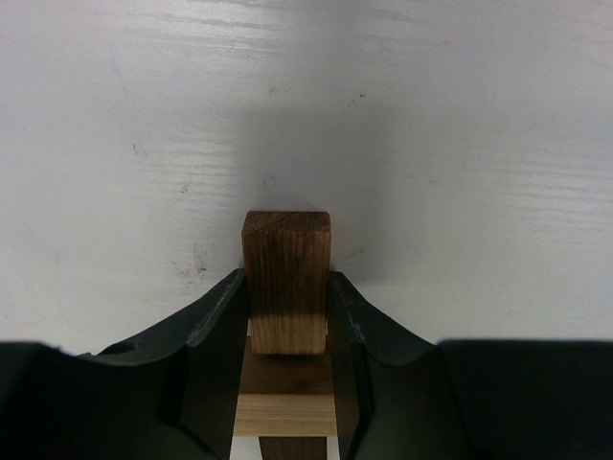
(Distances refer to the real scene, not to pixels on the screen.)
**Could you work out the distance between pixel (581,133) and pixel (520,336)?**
Roughly 9.1cm.

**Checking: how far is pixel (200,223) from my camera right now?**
Close to 13.8cm.

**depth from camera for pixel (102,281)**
About 15.4cm.

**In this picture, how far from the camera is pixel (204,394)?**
It's roughly 8.1cm from the lens.

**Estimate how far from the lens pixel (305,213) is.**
About 13.3cm from the camera.

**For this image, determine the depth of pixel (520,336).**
16.5cm, roughly.

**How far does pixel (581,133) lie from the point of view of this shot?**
Looks like 11.8cm.

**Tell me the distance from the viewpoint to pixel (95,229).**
Roughly 14.0cm.

